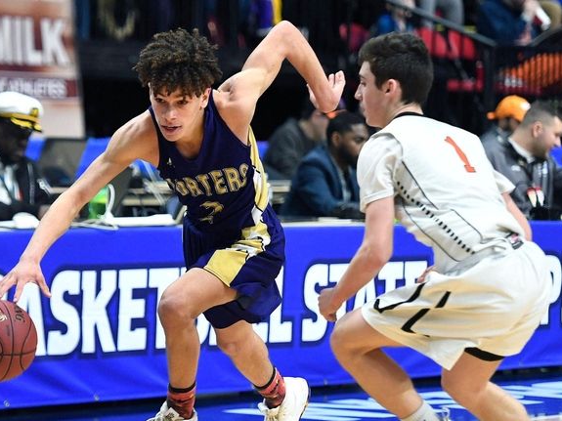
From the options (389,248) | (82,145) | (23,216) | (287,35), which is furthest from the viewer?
(82,145)

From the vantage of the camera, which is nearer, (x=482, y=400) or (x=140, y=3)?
(x=482, y=400)

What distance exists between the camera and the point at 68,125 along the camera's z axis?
20424 millimetres

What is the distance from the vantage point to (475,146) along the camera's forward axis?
8.45 metres

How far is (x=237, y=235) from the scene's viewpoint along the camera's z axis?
32.5 ft

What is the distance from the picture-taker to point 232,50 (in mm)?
23300

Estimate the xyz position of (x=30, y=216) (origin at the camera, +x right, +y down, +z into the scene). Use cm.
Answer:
(-145, 3, 1257)

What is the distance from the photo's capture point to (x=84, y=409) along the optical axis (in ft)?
40.9

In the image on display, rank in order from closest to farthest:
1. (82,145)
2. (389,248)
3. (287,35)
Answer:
1. (389,248)
2. (287,35)
3. (82,145)

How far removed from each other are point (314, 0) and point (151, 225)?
12068mm

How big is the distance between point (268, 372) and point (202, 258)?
823 mm

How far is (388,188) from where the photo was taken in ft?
26.1

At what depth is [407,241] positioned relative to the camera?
1398cm

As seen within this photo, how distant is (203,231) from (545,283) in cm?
220

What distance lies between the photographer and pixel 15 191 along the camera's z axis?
1439 cm

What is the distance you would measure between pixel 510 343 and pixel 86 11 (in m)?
14.5

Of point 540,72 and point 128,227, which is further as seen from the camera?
point 540,72

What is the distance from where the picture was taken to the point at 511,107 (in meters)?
18.7

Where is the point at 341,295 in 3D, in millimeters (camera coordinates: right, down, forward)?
(222, 312, 7971)

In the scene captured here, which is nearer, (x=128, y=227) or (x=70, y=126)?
(x=128, y=227)

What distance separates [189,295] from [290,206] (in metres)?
6.36

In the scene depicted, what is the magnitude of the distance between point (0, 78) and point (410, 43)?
1162cm

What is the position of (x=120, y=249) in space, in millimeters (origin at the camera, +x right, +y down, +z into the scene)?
(-909, 222, 12314)
